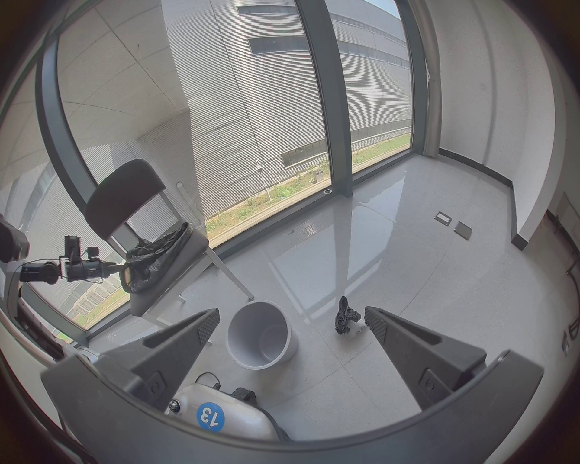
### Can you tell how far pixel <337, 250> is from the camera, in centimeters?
Measured from the camera, pixel <337, 250> is 87.7 centimeters away.

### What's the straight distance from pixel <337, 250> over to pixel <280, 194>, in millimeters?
Measured point to point, pixel <337, 250> and pixel <280, 194> are 559 millimeters apart.

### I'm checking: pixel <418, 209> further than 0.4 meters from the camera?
yes

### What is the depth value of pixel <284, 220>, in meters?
The estimated depth of pixel <284, 220> from the camera is 1.122 meters.

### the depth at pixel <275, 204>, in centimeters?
From the viewpoint of this photo, pixel <275, 204> is 112.7 centimeters away.

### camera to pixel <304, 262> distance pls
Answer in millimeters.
Relative to the camera, pixel <304, 262> sits at a depth of 874 millimeters.

